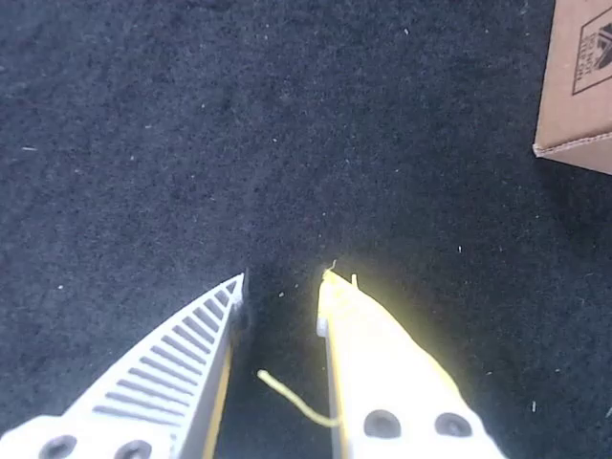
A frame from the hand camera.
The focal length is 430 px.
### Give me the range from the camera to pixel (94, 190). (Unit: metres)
0.132 metres.

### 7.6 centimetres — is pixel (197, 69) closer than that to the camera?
No.

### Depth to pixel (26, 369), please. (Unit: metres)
0.128 metres.

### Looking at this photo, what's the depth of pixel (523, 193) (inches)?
5.9 inches.

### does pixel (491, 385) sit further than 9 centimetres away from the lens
Yes.

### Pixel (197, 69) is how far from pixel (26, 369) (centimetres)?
10.4 centimetres.

